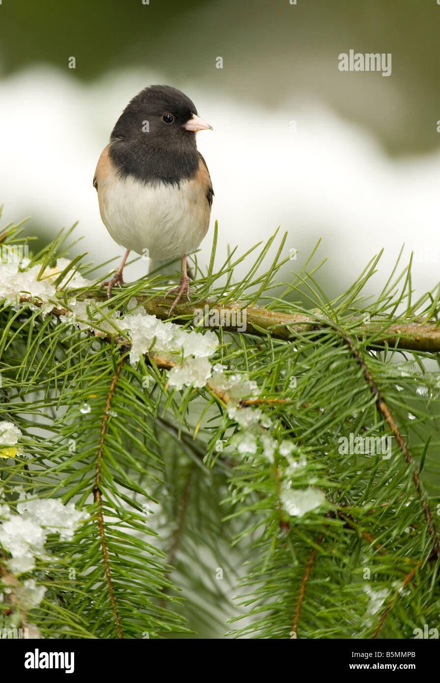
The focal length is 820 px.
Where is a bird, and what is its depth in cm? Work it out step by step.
Position in the image: (155, 182)
Edge pixels: (155, 85), (169, 315)
Apparent span = sqrt((169 - 155)^2 + (315 - 85)^2) = 230 px
Actual span: about 12.8 cm
Distance = focal length * actual span / apparent span = 820 * 12.8 / 230 = 45.6 cm
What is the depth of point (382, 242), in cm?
61.8
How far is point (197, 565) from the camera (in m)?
0.388
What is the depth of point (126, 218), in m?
0.443
